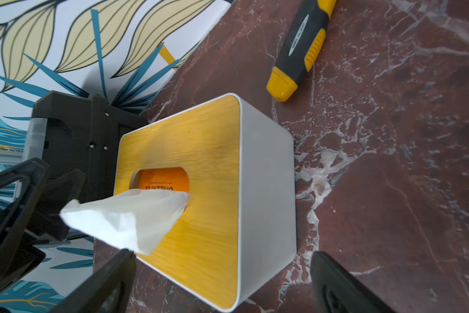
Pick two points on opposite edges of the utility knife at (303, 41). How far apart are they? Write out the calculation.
Real size: about 3.6 cm
Opposite edges: (287, 34), (321, 49)
Size in the image = sqrt((321 - 287)^2 + (49 - 34)^2) = 37 px
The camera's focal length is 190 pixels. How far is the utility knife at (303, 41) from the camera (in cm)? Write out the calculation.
Depth = focal length * real size / size in the image = 190 * 3.6 / 37 = 18.5 cm
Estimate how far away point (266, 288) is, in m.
0.192
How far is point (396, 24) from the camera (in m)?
0.150
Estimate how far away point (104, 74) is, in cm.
38.8
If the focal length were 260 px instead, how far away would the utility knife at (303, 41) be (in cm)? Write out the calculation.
Depth = focal length * real size / size in the image = 260 * 3.6 / 37 = 25.3 cm
